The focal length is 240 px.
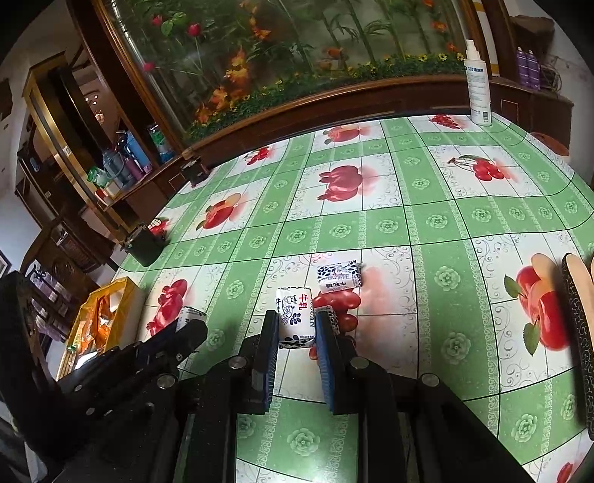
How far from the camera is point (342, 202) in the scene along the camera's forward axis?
27.2cm

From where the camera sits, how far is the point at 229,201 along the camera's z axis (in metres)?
0.394

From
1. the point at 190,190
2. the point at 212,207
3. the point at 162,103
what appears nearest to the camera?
the point at 212,207

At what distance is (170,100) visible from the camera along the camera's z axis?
3.552ft

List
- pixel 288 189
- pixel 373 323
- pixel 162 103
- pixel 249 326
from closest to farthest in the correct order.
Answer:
pixel 373 323, pixel 249 326, pixel 288 189, pixel 162 103

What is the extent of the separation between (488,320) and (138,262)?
487 mm

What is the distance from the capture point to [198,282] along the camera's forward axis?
26.7cm

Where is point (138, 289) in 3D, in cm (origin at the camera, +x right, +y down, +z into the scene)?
(-23.2, 6.6, 28.0)

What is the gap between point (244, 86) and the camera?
0.999 m

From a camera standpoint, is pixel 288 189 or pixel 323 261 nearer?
pixel 323 261

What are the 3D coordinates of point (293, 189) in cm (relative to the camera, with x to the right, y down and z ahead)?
(-0.5, -7.6, 33.7)

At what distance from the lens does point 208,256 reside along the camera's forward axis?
0.297 m

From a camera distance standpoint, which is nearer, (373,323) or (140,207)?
(373,323)

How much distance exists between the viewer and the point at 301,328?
11.7 cm

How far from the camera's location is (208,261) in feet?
0.944

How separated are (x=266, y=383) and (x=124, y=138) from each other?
192.0 cm

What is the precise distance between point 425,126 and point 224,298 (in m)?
0.435

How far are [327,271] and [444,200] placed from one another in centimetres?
15.3

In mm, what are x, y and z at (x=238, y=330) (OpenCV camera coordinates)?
(-52, 79, 196)

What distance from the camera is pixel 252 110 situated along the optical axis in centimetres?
108.2

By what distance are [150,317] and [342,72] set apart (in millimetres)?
1184

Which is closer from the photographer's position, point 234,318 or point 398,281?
point 398,281

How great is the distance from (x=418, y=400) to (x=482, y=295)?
12.6 centimetres
